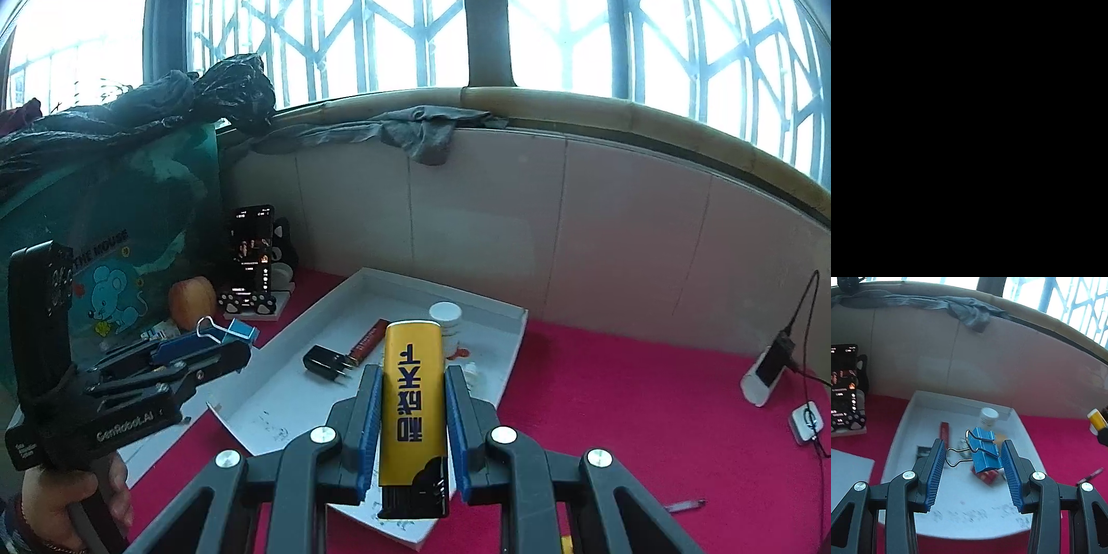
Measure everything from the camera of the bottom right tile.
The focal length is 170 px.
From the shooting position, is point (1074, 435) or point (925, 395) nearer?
point (925, 395)

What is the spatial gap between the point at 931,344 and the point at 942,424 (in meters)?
0.18

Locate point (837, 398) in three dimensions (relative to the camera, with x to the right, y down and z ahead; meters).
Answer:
(-0.248, -0.028, 0.243)

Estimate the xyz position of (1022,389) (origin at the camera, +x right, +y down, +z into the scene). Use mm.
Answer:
(150, -71, 453)

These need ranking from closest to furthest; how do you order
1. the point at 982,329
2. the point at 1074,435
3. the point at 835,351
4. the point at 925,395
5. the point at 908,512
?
the point at 908,512
the point at 835,351
the point at 982,329
the point at 925,395
the point at 1074,435

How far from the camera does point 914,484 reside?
0.253 feet

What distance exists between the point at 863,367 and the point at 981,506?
0.34 metres

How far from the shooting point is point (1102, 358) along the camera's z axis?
0.49 m

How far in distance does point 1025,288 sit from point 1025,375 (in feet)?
1.19

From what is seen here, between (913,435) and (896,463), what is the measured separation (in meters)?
0.08

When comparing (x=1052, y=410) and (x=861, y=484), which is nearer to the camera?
(x=861, y=484)

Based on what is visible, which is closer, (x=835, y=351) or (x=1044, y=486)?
(x=1044, y=486)

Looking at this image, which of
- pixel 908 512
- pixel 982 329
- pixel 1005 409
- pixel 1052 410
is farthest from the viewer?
pixel 1052 410

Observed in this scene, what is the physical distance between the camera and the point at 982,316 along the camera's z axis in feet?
1.02

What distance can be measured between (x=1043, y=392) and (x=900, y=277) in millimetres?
598

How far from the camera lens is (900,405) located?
0.38 metres

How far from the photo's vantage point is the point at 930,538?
171 mm

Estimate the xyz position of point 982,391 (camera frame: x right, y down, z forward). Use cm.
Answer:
(3.3, -6.3, 43.4)

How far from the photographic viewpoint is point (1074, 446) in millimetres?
415

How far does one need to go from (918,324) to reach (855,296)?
168 mm

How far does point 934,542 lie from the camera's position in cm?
16.8

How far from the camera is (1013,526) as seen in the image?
0.21m

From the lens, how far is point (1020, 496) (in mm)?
72
